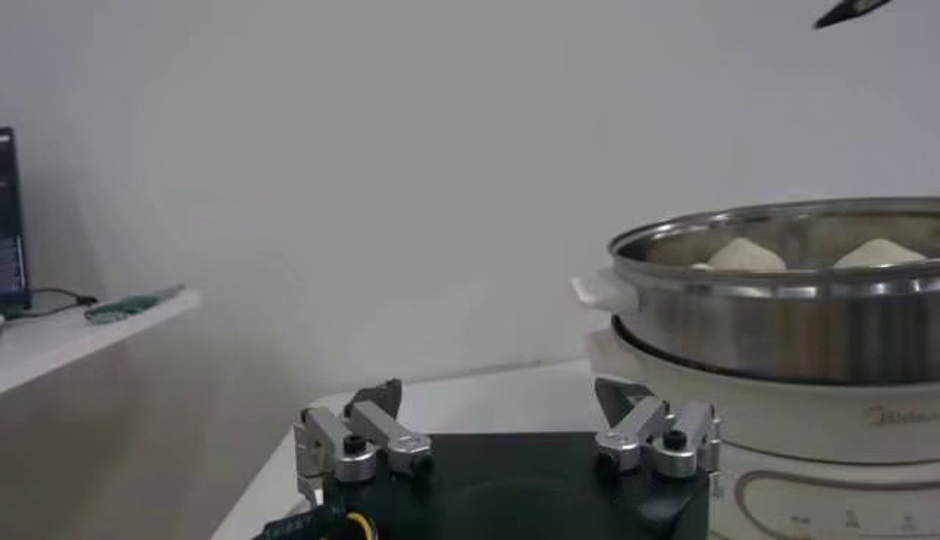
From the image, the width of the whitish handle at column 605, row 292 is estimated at 4.8cm.
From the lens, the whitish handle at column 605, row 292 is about 39.3cm away.
